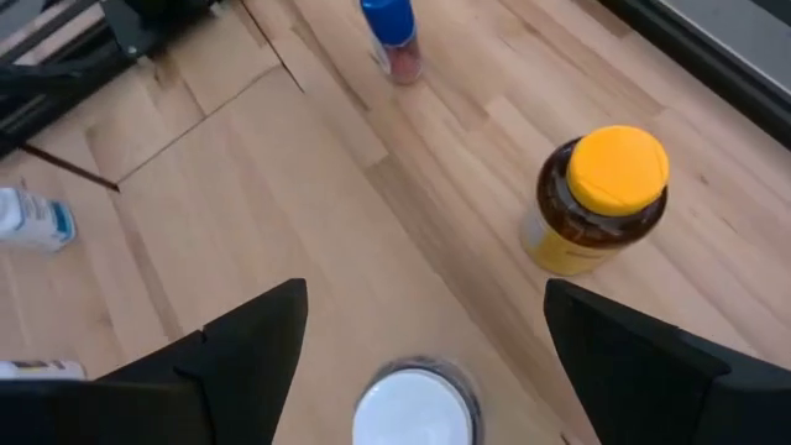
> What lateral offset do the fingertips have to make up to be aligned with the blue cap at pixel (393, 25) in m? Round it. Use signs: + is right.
-0.01
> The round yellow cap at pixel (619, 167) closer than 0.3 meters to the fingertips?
yep
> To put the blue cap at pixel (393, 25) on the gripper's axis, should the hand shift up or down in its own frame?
up
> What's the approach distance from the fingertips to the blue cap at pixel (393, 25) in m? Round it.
0.27
